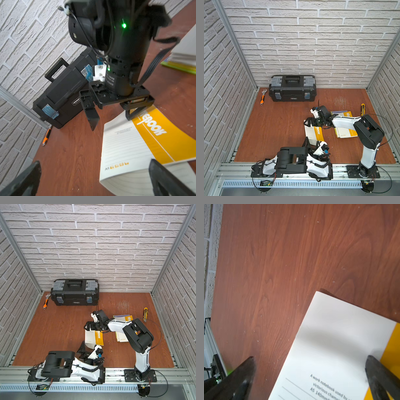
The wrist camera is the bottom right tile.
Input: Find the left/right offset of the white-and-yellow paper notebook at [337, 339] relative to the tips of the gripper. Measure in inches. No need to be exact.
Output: 1 inch right
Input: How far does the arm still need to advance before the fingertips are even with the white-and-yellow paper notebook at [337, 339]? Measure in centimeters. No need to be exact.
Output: 2 centimeters
